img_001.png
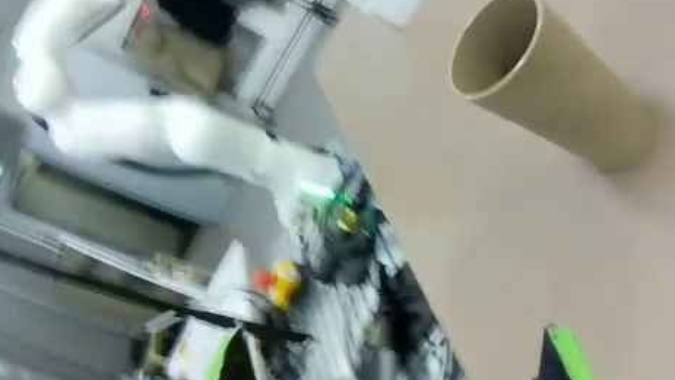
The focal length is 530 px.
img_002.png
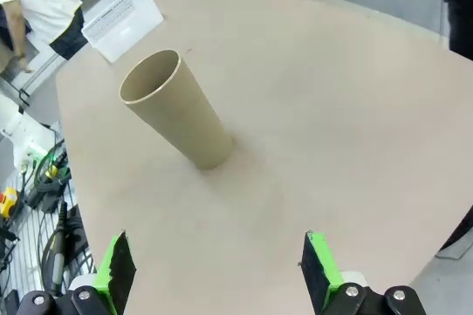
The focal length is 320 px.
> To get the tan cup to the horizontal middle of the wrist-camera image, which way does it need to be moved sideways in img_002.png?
right
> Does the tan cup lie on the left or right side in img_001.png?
right
